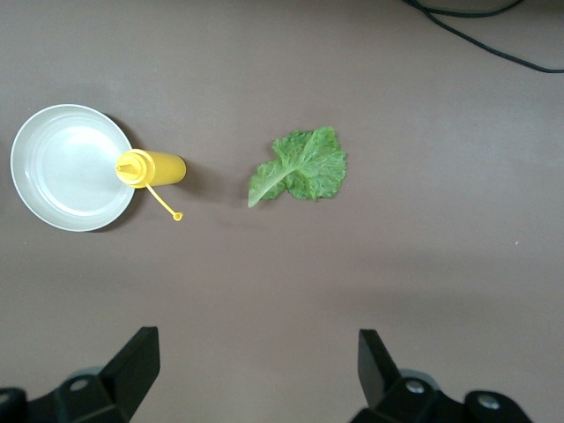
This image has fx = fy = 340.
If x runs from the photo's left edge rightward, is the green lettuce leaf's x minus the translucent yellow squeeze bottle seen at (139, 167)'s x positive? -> yes
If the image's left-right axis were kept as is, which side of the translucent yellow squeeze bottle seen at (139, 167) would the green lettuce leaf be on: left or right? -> right
